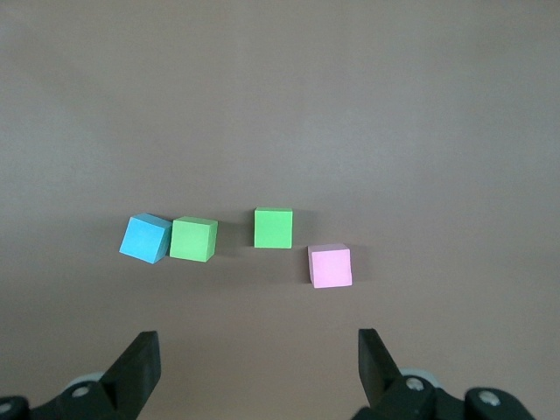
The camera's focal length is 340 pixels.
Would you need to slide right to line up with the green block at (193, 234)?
Nope.

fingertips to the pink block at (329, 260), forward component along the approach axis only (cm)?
Approximately 37.5cm.

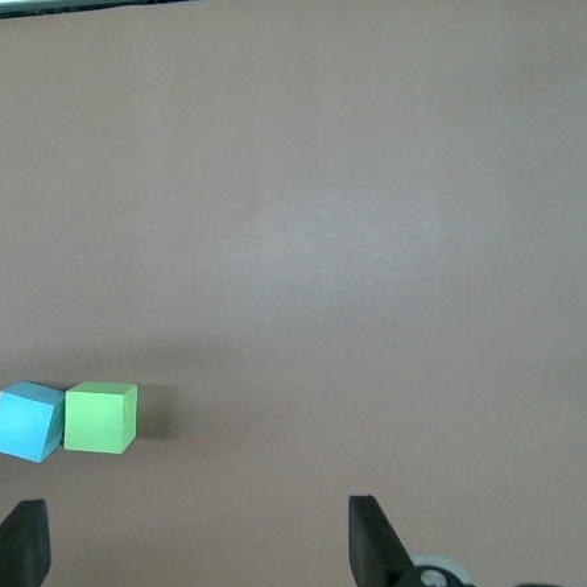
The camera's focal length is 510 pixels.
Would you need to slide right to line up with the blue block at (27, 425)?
Nope.

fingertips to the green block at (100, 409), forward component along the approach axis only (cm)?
Approximately 34.2cm.

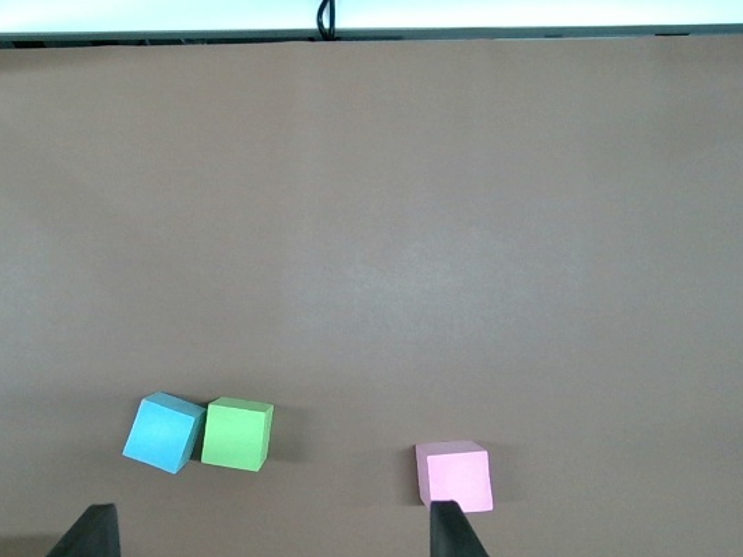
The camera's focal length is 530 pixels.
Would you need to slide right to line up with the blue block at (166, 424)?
Nope.

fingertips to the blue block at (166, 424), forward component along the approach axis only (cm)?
Approximately 36.6cm.

